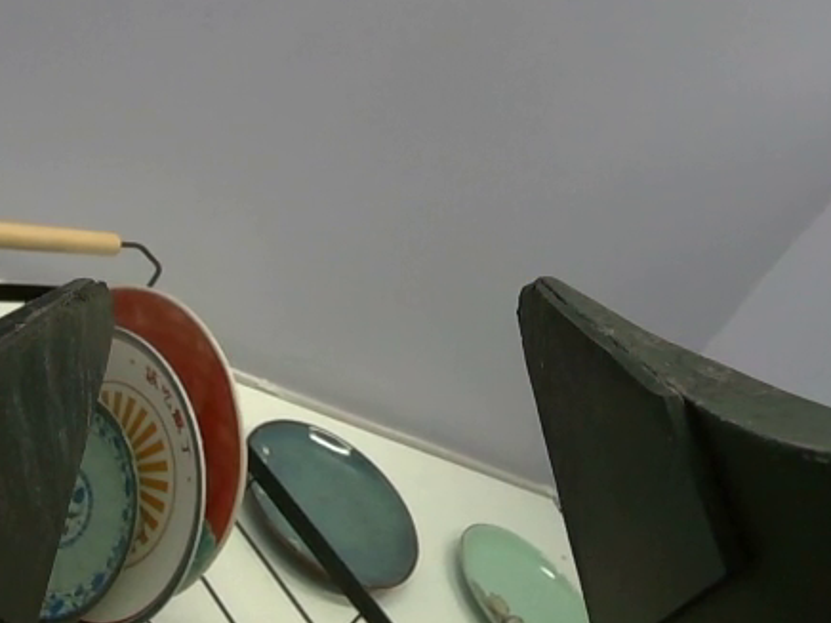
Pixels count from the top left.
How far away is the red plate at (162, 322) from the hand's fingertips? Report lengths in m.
0.370
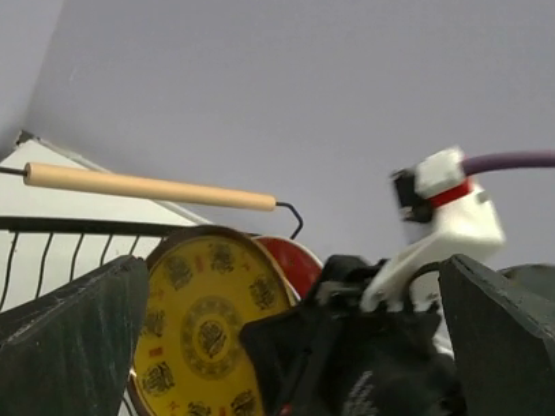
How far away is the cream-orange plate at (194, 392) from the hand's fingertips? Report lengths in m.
0.300
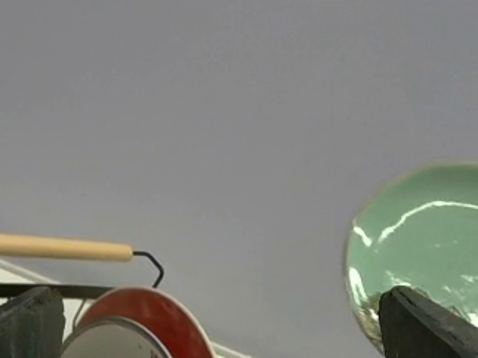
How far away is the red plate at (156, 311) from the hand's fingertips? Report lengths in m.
0.354
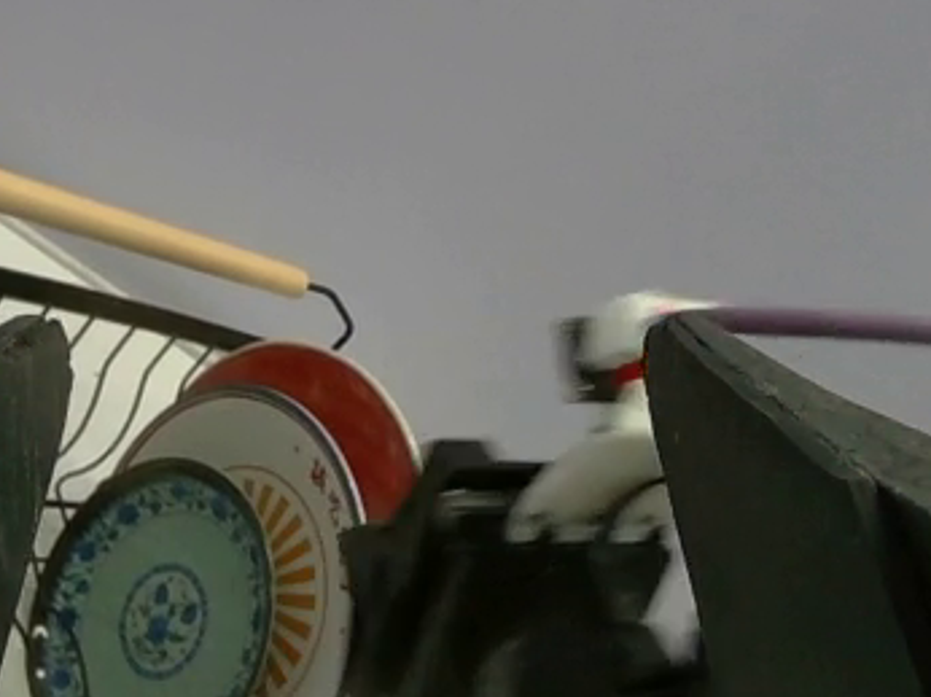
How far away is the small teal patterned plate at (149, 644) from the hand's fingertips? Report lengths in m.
0.410
